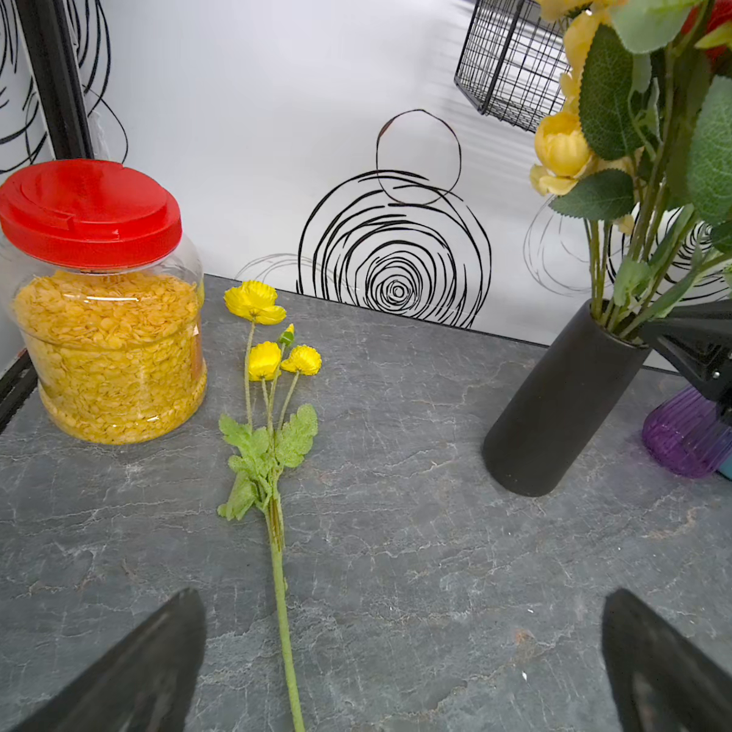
Would the hand remain short of the black vase located at (553, 415) following a 5in forward move along its axis?
[A] No
[B] Yes
B
If I wanted my jaws lined up with the black vase located at (553, 415), how far would I slide sideways?
[A] right: 5.8in
[B] left: 5.8in
A
